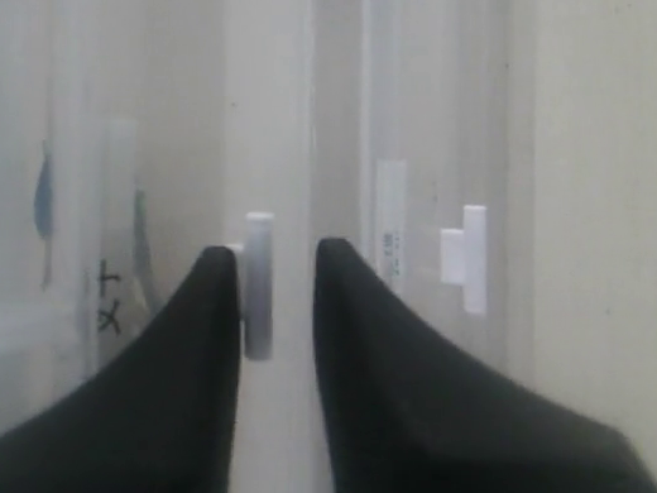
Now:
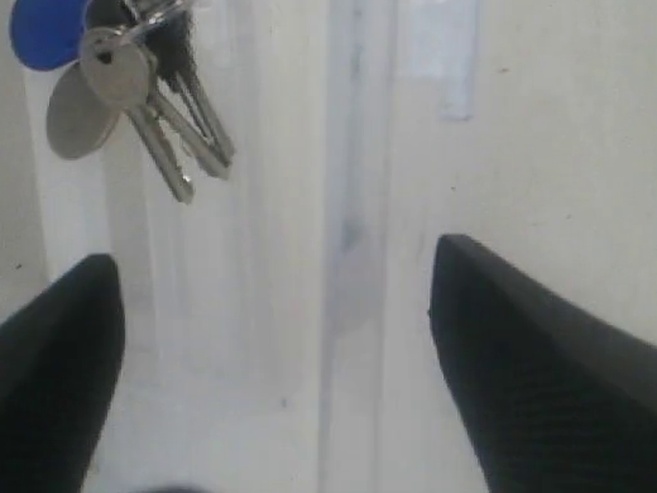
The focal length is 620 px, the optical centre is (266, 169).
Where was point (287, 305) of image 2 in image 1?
out of view
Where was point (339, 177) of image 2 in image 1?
out of view
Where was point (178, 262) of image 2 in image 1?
out of view
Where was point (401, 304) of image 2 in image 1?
out of view
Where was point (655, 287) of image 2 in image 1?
out of view
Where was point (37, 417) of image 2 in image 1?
on the gripper
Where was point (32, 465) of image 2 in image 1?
on the gripper
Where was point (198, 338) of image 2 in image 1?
out of view
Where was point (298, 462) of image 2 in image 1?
out of view
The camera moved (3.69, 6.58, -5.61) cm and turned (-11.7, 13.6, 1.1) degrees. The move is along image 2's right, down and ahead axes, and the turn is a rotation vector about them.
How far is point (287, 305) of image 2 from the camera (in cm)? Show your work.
Same point in image 1: out of view, so can't triangulate
Depth by eye ≈ 25.8 cm
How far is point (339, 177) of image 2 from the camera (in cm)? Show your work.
Same point in image 1: out of view, so can't triangulate
Depth by eye ≈ 24.1 cm
